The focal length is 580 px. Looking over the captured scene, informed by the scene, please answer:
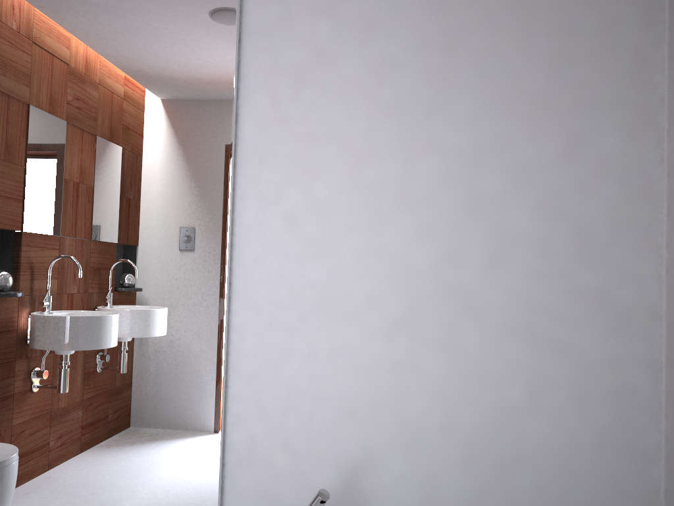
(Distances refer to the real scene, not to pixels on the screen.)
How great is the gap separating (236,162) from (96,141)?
378mm

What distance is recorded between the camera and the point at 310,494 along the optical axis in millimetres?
1447

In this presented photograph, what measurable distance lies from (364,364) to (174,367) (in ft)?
1.58

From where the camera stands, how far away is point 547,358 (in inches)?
54.9

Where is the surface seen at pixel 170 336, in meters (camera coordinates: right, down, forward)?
(-0.42, 0.21, 1.49)

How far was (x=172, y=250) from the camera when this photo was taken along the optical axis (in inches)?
58.9

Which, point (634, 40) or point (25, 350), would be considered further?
point (25, 350)

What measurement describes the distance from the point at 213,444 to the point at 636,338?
3.46 ft

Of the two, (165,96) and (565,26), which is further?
(165,96)

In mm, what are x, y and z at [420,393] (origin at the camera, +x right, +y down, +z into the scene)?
(205, 343, 1425)

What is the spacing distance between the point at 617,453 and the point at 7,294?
1.58 meters

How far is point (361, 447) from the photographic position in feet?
4.72

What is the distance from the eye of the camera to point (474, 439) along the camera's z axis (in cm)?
141

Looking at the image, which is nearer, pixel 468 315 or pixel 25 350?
pixel 468 315

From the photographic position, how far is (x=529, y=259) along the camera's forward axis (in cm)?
141

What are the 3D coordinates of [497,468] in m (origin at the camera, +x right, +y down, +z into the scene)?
(0.38, 0.52, 1.40)

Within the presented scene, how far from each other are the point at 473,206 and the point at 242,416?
78 cm

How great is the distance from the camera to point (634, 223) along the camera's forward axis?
4.54 ft

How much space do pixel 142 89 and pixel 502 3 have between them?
3.09 ft

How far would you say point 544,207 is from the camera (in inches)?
55.5

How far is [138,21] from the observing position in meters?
1.53
